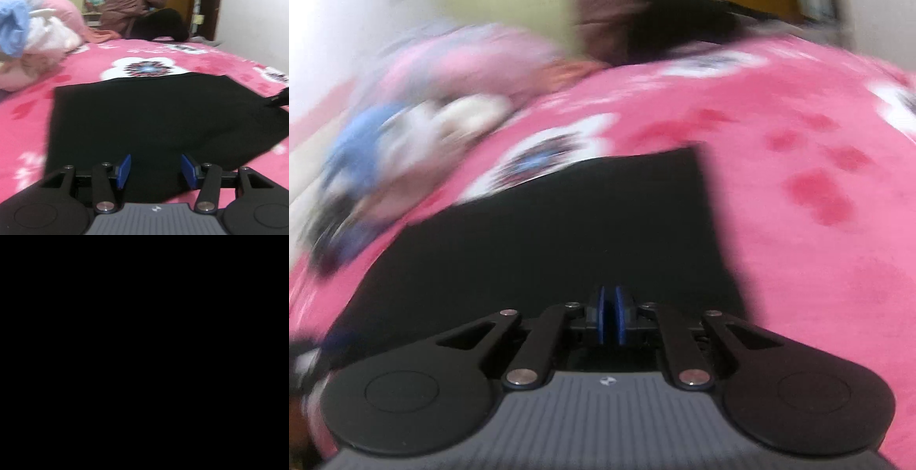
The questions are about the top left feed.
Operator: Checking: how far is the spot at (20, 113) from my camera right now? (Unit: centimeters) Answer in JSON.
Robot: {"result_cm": 24.3}
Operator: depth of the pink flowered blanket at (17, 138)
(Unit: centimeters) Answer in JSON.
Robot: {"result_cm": 19.1}
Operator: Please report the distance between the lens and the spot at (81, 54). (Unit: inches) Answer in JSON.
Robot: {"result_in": 22.4}
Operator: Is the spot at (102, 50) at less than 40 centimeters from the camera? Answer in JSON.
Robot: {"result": false}
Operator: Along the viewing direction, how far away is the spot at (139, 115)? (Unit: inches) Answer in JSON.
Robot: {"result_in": 9.9}
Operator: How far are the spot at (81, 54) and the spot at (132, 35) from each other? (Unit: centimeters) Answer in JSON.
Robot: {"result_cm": 43.0}
